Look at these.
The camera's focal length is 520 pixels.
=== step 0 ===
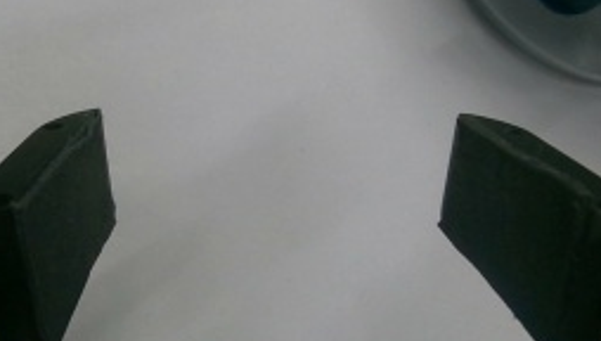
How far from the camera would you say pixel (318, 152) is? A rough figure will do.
18 cm

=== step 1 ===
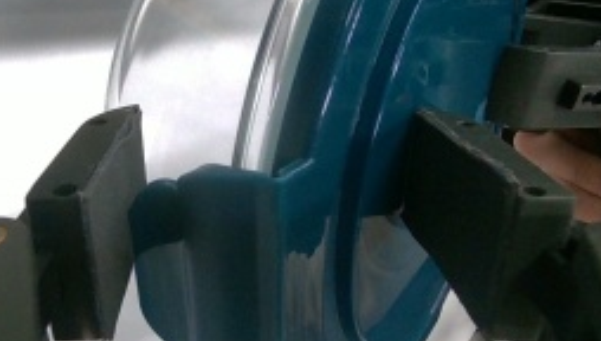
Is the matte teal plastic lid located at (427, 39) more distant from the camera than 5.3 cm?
Yes

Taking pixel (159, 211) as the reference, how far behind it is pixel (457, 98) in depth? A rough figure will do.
5 cm

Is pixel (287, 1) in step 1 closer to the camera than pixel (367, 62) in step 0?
Yes

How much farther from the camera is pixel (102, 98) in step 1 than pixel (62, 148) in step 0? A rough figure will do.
14 cm

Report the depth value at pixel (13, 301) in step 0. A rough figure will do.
7 cm

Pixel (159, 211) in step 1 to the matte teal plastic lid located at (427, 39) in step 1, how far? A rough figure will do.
7 cm

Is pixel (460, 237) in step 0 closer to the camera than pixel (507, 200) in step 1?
No

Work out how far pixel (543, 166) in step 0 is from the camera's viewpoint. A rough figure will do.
9 cm

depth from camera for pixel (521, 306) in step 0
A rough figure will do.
9 cm

